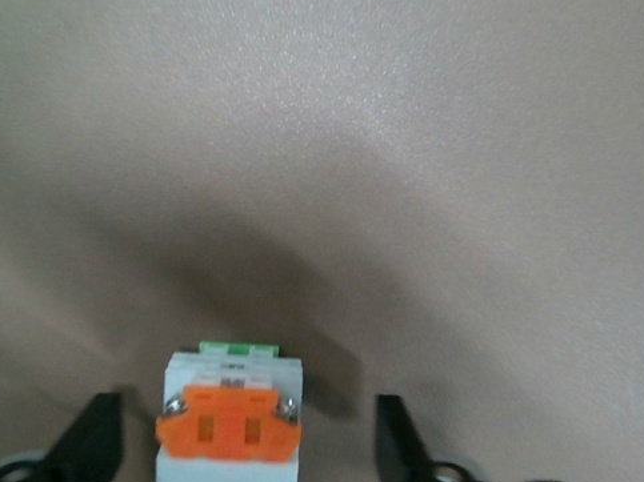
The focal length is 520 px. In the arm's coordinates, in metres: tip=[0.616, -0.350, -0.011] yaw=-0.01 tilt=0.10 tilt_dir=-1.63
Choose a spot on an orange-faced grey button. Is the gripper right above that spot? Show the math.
Orange-faced grey button: at (228, 434)
Spot straight below the gripper: (249, 413)
Offset right in the picture ≈ -0.003 m
Offset up in the picture ≈ 0.009 m (measured in the arm's xy plane; from this camera angle, the point appears below the landing spot)
Picture right, in the arm's axes = (cos(yaw), sin(yaw)) = (cos(-0.01), sin(-0.01)) = (1.000, -0.010)
Picture up, in the arm's axes = (-sin(yaw), cos(yaw)) = (0.010, 1.000)
Move = offset right × picture right + offset up × picture up = -0.003 × (1.000, -0.010) + 0.009 × (0.010, 1.000) = (-0.003, 0.009) m
New position = tip + move = (0.616, -0.350) + (-0.003, 0.009) = (0.613, -0.341) m
Length of the move = √((-0.003)² + 0.009²) = 0.009 m
Lined up (within 0.02 m)? 0.009 < 0.02, so yes
